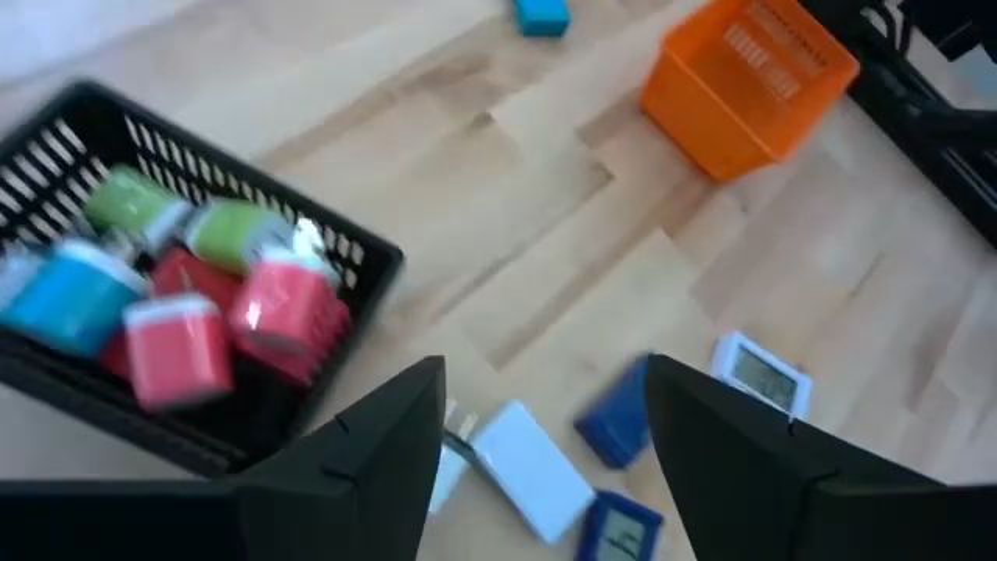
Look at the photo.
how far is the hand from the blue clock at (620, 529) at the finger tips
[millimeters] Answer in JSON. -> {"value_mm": 183}
